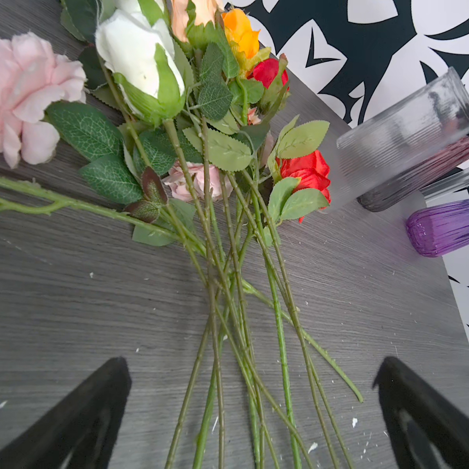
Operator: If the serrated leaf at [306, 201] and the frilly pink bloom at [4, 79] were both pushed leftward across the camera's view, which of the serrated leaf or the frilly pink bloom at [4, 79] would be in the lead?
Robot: the frilly pink bloom
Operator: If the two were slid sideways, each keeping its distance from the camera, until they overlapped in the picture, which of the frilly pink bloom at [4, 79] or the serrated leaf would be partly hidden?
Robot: the serrated leaf
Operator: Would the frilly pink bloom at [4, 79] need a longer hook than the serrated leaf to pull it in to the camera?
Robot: no
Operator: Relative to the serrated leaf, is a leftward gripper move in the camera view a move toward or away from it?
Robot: away from
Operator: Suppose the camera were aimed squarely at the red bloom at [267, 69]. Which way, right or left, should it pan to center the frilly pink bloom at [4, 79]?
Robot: left
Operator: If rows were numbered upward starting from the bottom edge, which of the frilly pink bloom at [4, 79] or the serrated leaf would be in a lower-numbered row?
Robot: the serrated leaf
